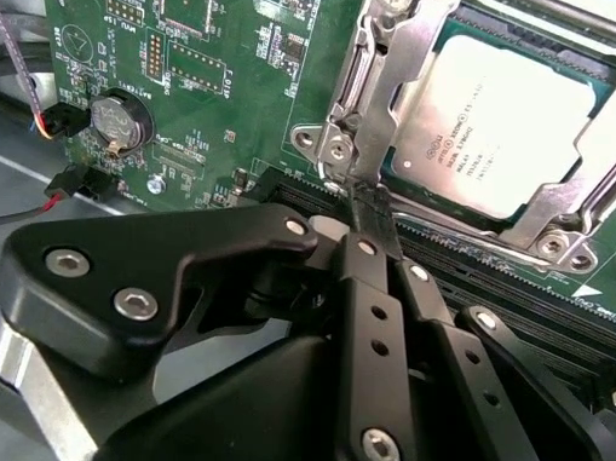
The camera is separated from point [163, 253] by 85 mm.
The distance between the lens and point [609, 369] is 158 mm.
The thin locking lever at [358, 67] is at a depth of 128 mm.
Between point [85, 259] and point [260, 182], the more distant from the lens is point [260, 182].
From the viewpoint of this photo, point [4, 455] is 129 mm away.
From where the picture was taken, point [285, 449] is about 66 mm away.
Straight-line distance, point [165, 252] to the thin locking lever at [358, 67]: 75 mm.
